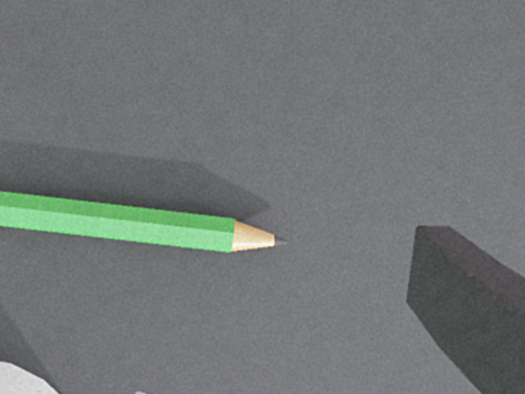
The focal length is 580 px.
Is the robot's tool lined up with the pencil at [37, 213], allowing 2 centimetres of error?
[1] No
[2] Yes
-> [1] No
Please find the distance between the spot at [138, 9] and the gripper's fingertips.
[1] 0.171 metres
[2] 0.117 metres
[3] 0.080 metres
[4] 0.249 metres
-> [3] 0.080 metres
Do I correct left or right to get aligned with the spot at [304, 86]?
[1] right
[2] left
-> [1] right
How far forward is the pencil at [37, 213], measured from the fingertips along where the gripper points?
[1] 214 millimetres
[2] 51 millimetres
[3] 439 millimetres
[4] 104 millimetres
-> [2] 51 millimetres
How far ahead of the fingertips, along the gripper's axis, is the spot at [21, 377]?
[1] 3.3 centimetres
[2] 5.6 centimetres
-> [2] 5.6 centimetres
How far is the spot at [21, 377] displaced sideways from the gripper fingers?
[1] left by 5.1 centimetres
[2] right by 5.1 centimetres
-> [1] left by 5.1 centimetres
